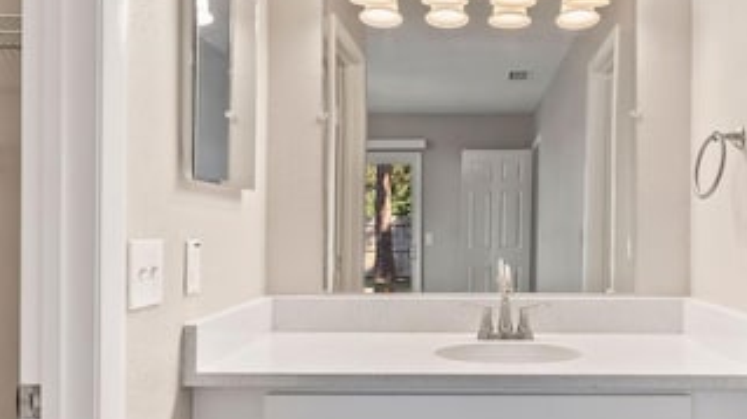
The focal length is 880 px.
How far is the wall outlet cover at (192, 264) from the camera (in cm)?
173.1
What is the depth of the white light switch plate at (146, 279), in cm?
146.8
